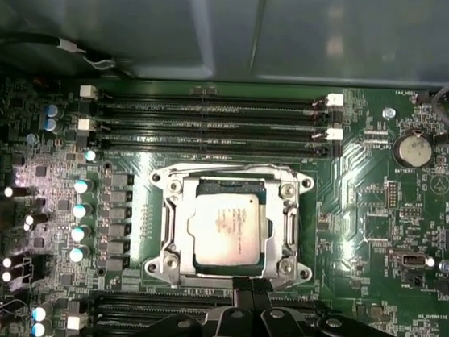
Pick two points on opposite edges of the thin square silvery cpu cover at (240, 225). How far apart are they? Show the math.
Real size ≈ 8.2 cm
Edge pixels: (162, 224), (297, 226)
Apparent size = √((297 - 162)² + (226 - 224)²) = 135 px
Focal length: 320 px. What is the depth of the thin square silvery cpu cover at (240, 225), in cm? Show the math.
Depth = focal length · real size / apparent size = 320 · 8.2 / 135 = 19.4 cm
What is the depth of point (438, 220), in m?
0.198
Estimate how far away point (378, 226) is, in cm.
19.8
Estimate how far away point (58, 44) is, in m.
0.160
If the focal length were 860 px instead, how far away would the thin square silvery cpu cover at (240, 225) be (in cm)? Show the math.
Depth = focal length · real size / apparent size = 860 · 8.2 / 135 = 52.2 cm
